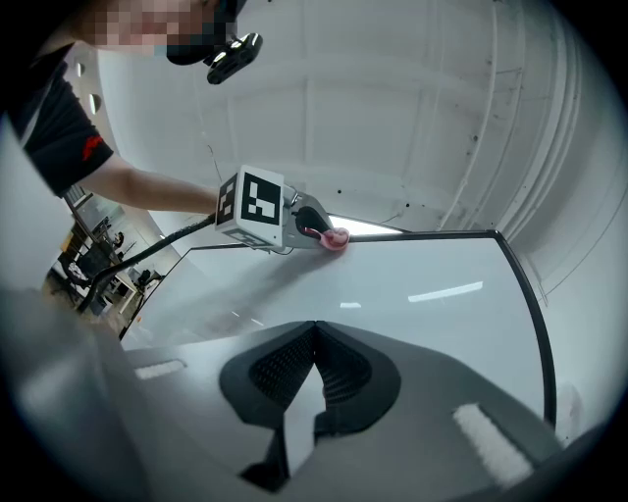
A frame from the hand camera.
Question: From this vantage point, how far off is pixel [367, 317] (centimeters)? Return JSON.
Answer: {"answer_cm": 18.4}

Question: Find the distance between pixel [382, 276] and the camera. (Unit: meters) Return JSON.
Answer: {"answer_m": 0.220}

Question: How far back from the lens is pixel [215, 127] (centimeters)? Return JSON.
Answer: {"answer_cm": 195.1}

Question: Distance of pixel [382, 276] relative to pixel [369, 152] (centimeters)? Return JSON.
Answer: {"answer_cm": 209.8}

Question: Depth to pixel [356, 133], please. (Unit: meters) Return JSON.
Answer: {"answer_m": 1.603}

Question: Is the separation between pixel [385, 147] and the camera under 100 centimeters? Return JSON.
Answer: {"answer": false}

